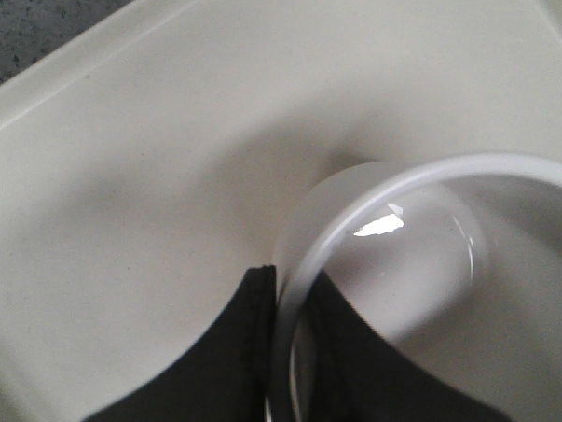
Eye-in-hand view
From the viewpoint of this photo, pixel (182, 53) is 197 millimetres away.
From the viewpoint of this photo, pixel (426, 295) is 191 millimetres away.
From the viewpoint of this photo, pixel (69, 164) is 191 millimetres away.
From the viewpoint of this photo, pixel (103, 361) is 192 millimetres away.
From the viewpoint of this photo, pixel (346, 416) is 64 millimetres away.
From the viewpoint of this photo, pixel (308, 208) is 194 millimetres away.
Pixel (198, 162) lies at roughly 197 millimetres from the camera.
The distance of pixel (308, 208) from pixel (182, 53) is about 87 millimetres.
